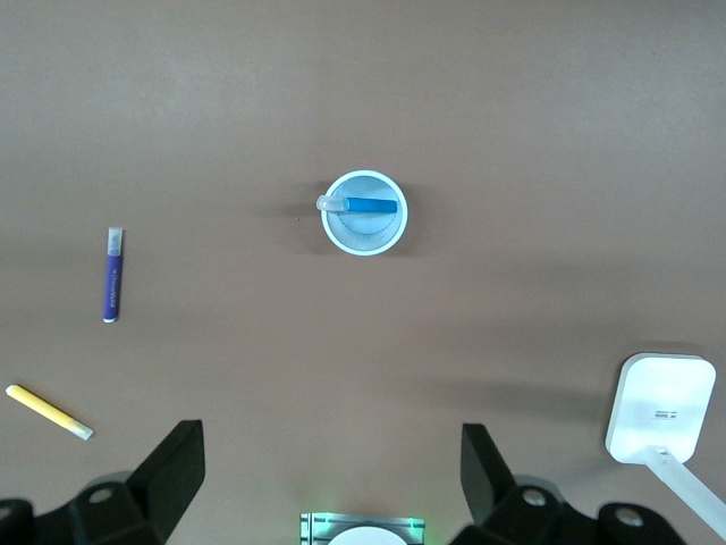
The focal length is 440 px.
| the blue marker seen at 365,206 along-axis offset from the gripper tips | 345 mm. |
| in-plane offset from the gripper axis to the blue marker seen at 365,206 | 14 mm to the right; 97 mm up. |
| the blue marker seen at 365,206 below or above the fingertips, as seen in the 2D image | Above. |
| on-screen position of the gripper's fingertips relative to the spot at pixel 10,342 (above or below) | Below. |
